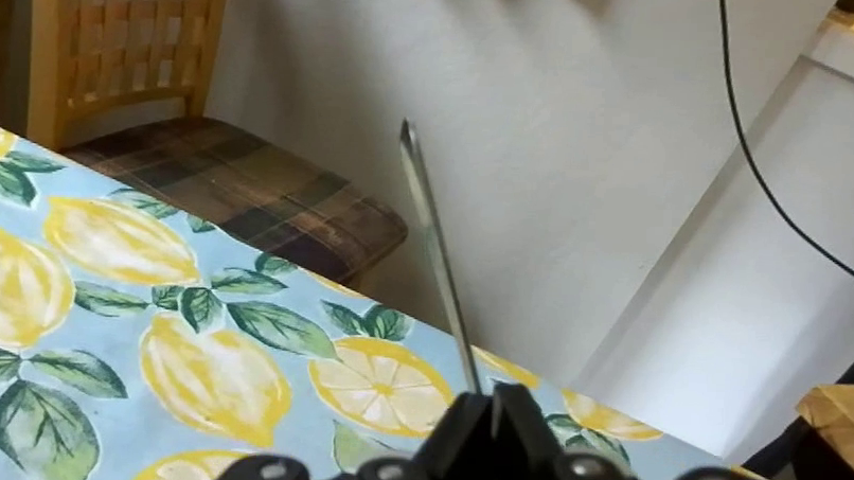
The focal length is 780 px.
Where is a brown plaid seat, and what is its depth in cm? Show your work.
Position in the image: (193, 160)
Edge pixels: (127, 130), (386, 254)
Size in the image = sqrt((386 - 127)^2 + (254 - 130)^2) = 287 px
Physical size ≈ 44.4 cm
Depth = focal length * physical size / size in the image = 780 * 44.4 / 287 = 120.7 cm
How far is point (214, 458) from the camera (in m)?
0.322
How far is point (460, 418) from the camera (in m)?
0.150
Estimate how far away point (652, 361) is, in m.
1.521
